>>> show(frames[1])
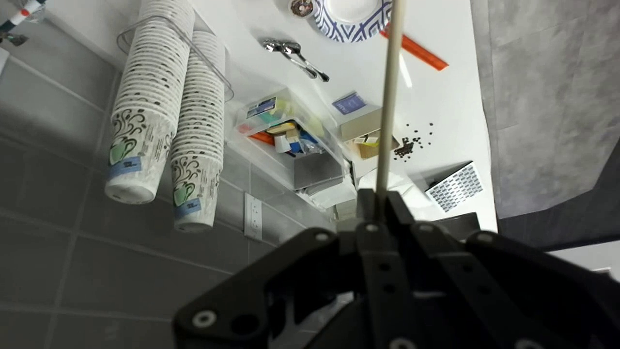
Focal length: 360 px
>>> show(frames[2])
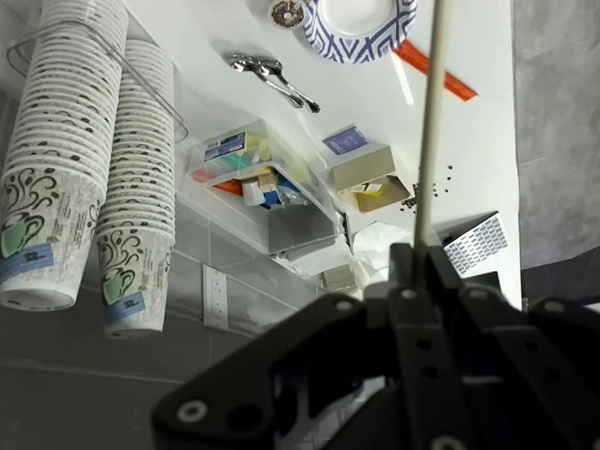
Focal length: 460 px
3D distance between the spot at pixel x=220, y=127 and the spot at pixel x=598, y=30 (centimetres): 172.0
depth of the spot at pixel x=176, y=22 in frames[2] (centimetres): 61.2
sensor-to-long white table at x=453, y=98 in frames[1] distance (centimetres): 93.0
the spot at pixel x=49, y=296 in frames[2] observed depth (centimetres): 40.8
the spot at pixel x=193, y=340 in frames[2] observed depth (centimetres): 75.3
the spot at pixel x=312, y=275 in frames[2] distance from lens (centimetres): 116.3
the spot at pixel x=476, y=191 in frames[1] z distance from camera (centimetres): 141.8
